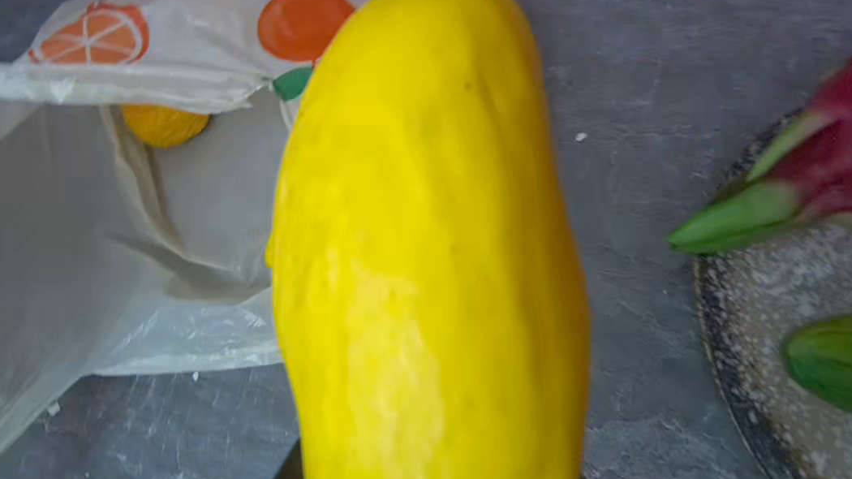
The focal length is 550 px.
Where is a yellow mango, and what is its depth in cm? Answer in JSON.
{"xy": [431, 310], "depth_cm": 7.0}
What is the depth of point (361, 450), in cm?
7.0
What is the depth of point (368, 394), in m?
0.07
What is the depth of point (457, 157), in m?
0.07
